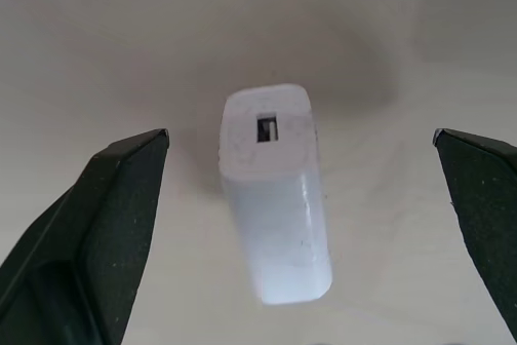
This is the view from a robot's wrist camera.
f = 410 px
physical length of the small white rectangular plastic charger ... 60 mm
